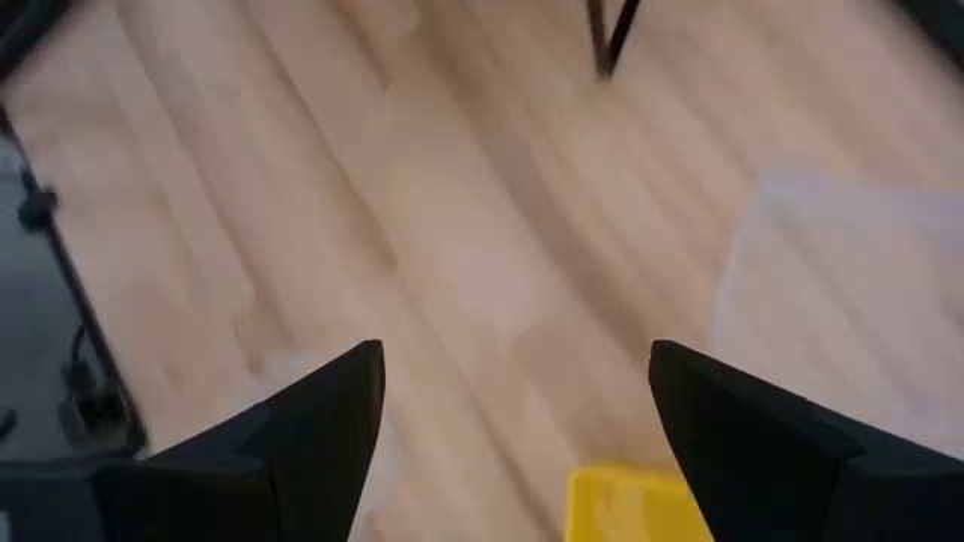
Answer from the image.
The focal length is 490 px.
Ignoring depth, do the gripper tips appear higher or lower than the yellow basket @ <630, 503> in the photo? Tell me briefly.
The gripper tips are higher in the photo.
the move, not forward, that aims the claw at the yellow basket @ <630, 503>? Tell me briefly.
Roughly 101 mm right and 224 mm down.
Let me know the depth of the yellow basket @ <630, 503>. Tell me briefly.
Maybe 352 mm.
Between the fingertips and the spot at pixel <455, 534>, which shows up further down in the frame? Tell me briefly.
The spot at pixel <455, 534> is further down in the frame.
